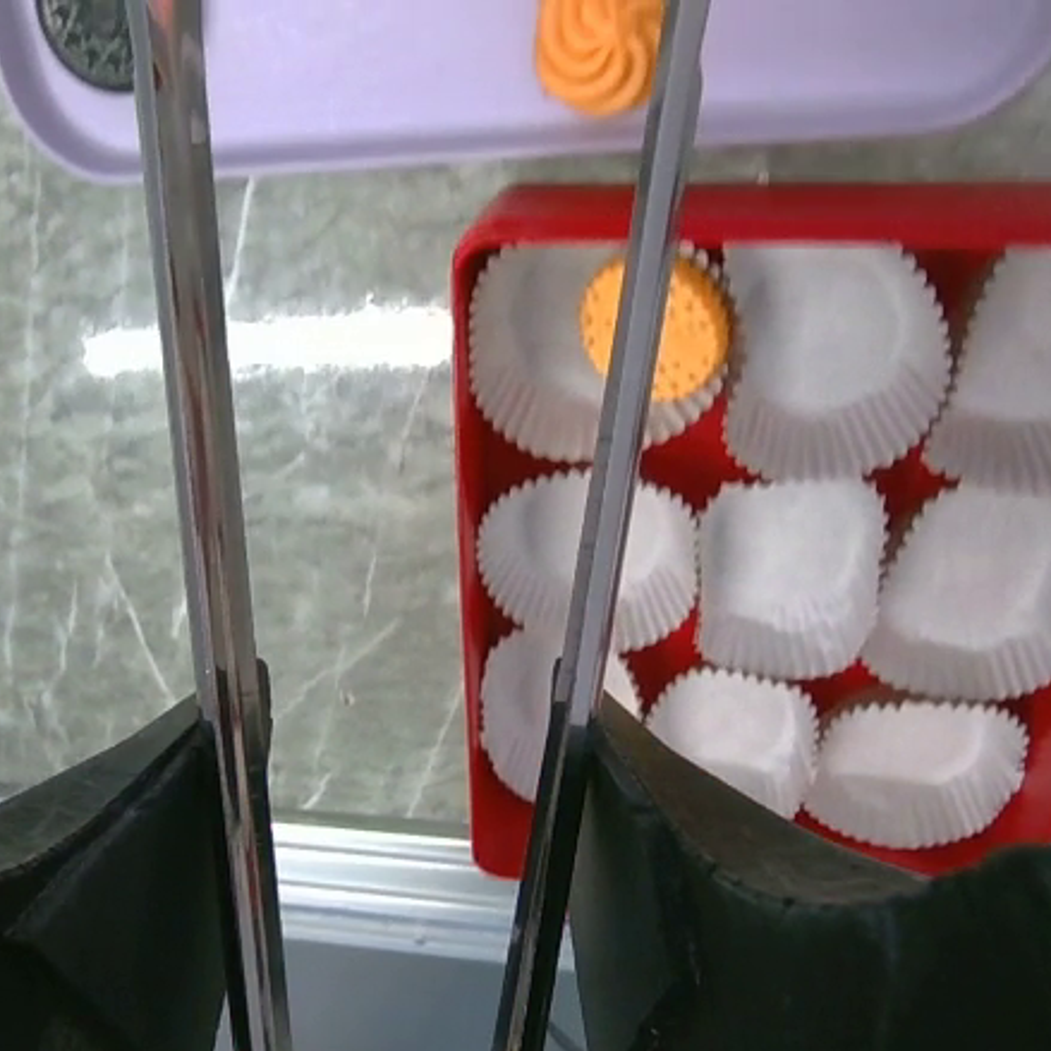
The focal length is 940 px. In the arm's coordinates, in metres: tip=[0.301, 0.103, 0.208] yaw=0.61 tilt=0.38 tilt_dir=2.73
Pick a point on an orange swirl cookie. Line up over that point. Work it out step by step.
Orange swirl cookie: at (594, 49)
Spot straight below the gripper: (550, 324)
Error right in the picture ≈ 0.009 m
Error up in the picture ≈ 0.081 m
Picture right, in the arm's axes = (cos(yaw), sin(yaw)) = (cos(0.61), sin(0.61)) = (0.820, 0.573)
Picture up, in the arm's axes = (-sin(yaw), cos(yaw)) = (-0.573, 0.820)
Move = error right × picture right + error up × picture up = 0.009 × (0.820, 0.573) + 0.081 × (-0.573, 0.820) = (-0.039, 0.072) m
Target = tip + move = (0.301, 0.103) + (-0.039, 0.072) = (0.262, 0.175) m
Distance to move = √((-0.039)² + 0.072²) = 0.082 m
Lined up before moving (within 0.02 m)? 0.082 ≥ 0.02, so no
